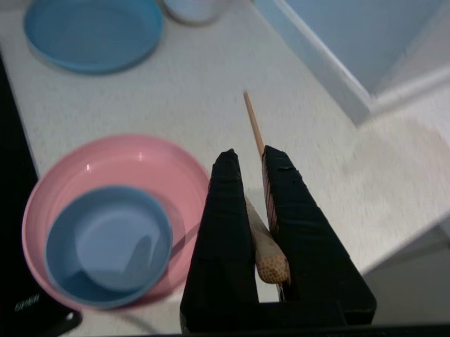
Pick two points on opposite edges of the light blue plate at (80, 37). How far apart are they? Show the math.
Physical size: about 19.9 cm
Edges: (26, 37), (161, 37)
Size in the image = 161 - 26 = 135 px
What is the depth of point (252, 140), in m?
0.440
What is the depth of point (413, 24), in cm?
34.9
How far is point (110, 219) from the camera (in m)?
0.330
